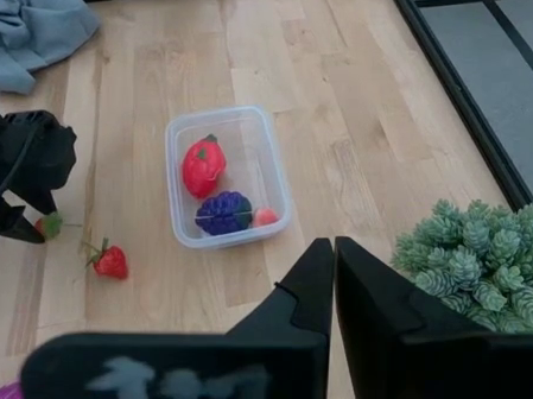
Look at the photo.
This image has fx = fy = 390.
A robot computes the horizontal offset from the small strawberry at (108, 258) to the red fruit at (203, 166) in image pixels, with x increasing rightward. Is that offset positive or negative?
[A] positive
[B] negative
[A]
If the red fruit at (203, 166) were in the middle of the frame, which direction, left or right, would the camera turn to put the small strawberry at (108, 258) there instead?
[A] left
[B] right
[A]
